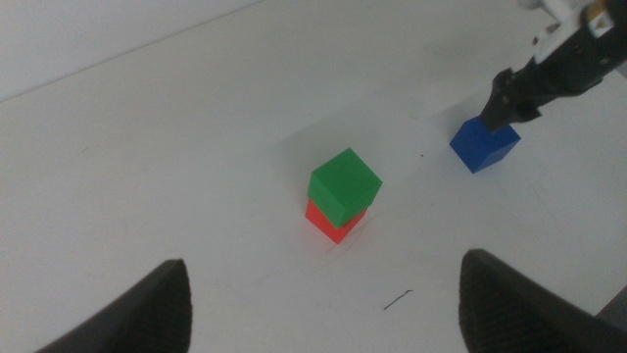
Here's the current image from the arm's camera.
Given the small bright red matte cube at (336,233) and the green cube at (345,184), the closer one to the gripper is the green cube.
